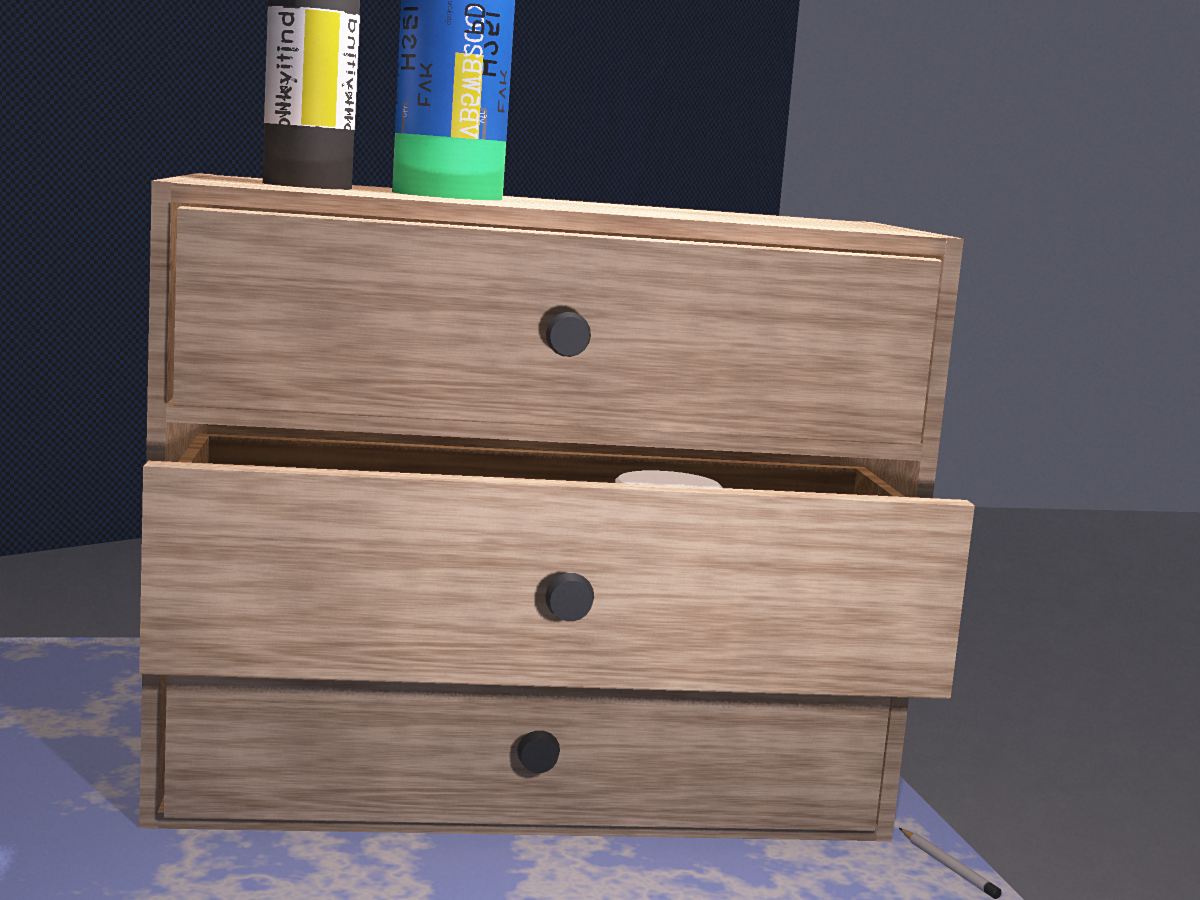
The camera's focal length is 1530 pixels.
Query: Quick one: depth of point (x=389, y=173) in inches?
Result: Somewhere near 202.4 inches.
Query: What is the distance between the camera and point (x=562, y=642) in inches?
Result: The camera is 35.0 inches from point (x=562, y=642).
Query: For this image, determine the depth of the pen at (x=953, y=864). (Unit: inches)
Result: It's about 40.5 inches away.
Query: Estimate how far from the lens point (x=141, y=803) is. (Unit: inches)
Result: About 39.4 inches from the camera.
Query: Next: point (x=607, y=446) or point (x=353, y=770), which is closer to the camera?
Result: Looks like point (x=353, y=770).
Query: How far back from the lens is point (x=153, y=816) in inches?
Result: The depth is 39.5 inches.
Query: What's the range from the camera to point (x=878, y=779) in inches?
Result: I'd say 41.2 inches.
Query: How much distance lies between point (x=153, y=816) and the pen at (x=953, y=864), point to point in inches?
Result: 21.0 inches
